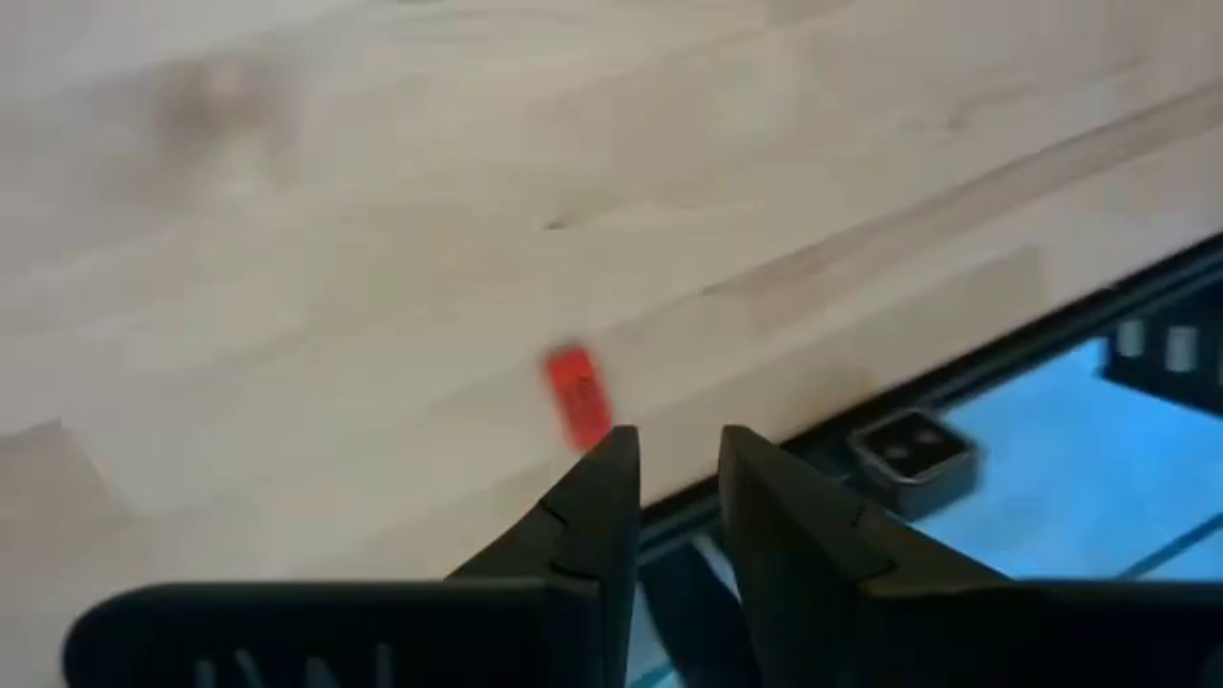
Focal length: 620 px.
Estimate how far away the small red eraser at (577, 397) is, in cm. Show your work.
Physical size ≈ 2.0 cm
Edge pixels: (559, 404), (602, 390)
Size in pixels = √((602 − 559)² + (404 − 390)²) = 45 px
Distance from the camera = focal length × physical size / size in pixels = 620 × 2.0 / 45 = 27.6 cm
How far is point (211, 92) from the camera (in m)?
0.202
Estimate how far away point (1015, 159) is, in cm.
31.3
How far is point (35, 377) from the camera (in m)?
0.210
